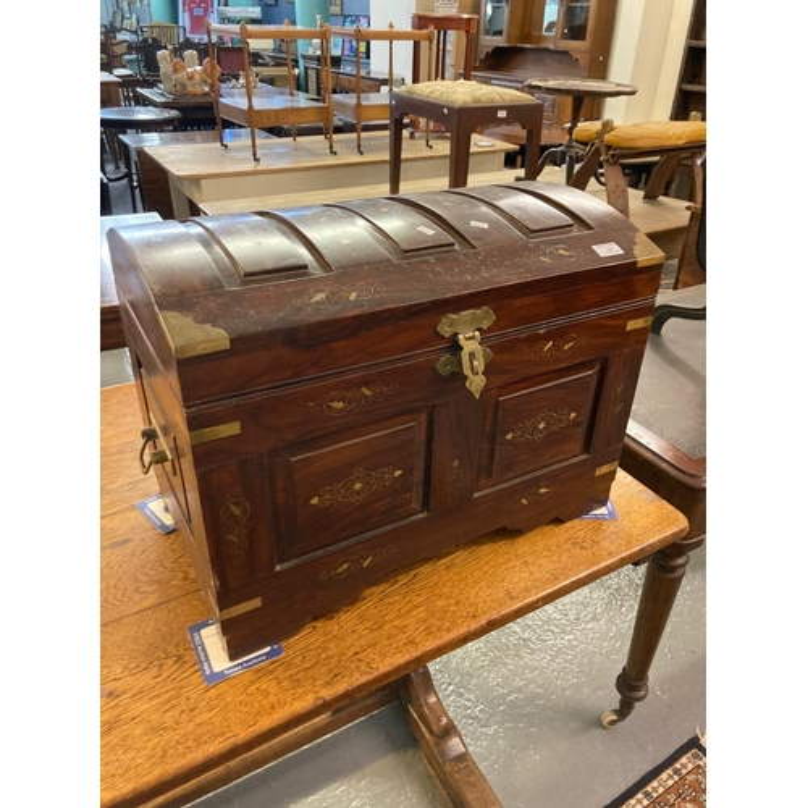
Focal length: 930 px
1. width of the brass lock plate?
roughly 0.2 feet
2. Can you tell how far the brass lock plate is from the camera?
roughly 4.4 feet
3. What depth does the camera see the stool cushion at (464, 92) at?
roughly 9.2 feet
4. What's the overall length of the stool cushion at (464, 92)?
roughly 1.4 feet
